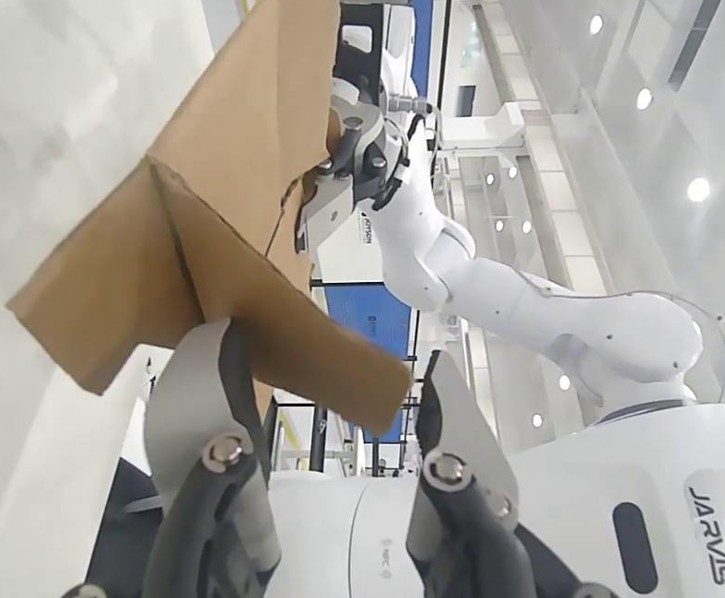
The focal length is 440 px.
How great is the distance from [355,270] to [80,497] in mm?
4167

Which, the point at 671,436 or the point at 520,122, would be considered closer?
the point at 671,436

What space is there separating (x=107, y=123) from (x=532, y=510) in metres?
0.473

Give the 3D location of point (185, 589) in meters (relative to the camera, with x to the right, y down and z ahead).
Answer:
(-0.026, 0.042, 0.058)

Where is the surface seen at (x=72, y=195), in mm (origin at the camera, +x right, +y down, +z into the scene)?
(-182, -66, 276)

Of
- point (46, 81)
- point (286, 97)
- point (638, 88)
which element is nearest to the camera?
point (286, 97)

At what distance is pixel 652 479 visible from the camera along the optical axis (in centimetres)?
34.8

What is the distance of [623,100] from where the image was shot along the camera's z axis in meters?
5.182

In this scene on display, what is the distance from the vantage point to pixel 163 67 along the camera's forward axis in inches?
16.15

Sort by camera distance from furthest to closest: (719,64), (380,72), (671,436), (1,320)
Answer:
(719,64) > (671,436) > (380,72) > (1,320)

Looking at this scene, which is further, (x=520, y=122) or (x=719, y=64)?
(x=520, y=122)

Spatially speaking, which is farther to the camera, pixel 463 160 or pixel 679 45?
pixel 463 160

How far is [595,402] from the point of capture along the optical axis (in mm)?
554

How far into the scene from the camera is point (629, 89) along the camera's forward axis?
16.679 ft

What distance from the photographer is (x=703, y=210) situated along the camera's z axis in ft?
14.082

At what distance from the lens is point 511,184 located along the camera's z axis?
636.9 cm

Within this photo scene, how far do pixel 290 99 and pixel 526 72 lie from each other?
704.0cm

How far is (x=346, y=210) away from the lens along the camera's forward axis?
0.830 feet

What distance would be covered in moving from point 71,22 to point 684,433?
560 mm

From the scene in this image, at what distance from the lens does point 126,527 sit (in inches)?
26.68

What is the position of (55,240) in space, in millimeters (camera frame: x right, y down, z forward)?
(-183, -36, 258)

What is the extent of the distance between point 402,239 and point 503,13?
7260 millimetres

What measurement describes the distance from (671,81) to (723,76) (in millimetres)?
668
